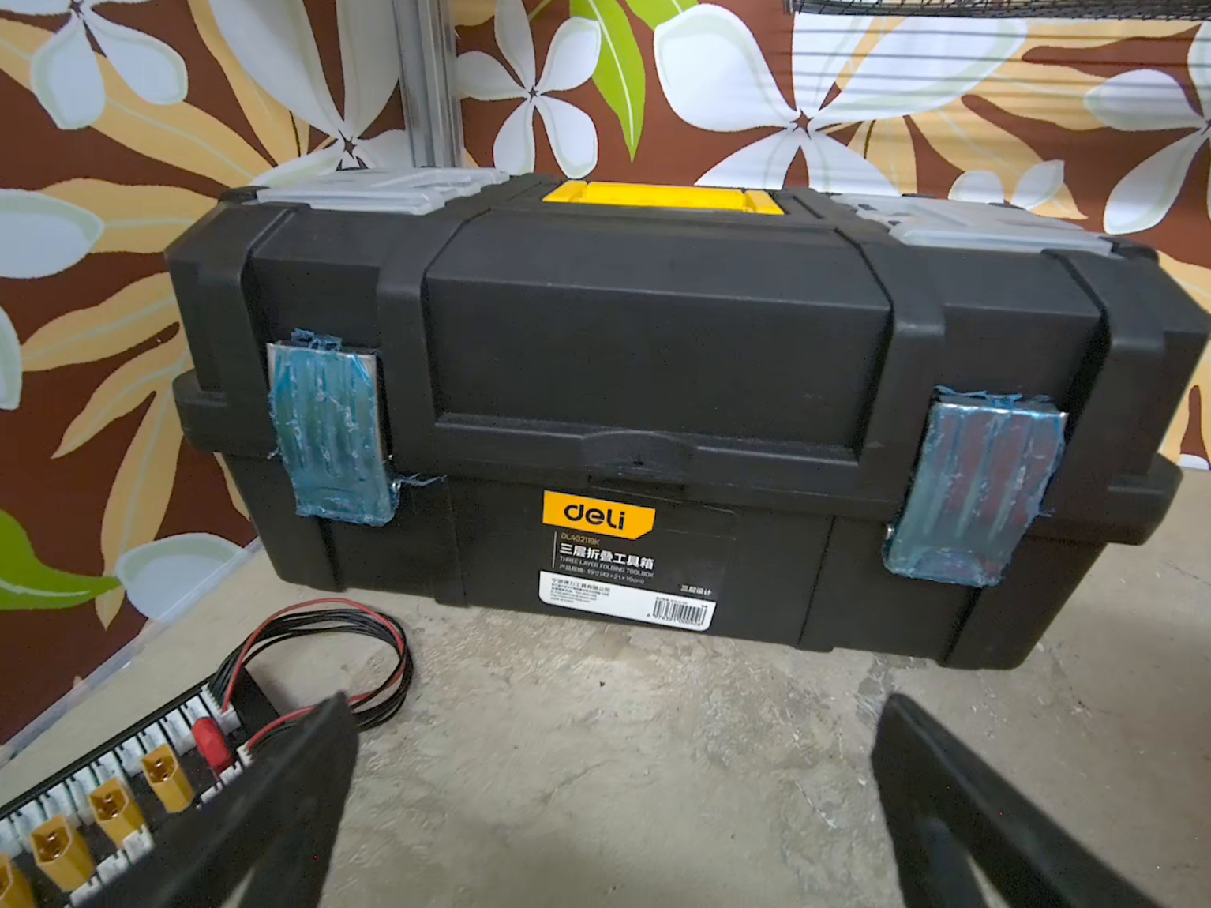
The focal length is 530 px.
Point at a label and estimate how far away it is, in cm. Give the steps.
Pixel: (564, 590)
Opposite edges: (539, 586), (712, 618)
Apparent span = sqrt((712 - 539)^2 + (618 - 586)^2) = 176 px
Real span ≈ 8.5 cm
Depth = focal length * real span / apparent span = 530 * 8.5 / 176 = 25.6 cm
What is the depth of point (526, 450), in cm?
21.1
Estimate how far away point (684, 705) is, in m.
0.239
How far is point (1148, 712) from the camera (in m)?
0.245
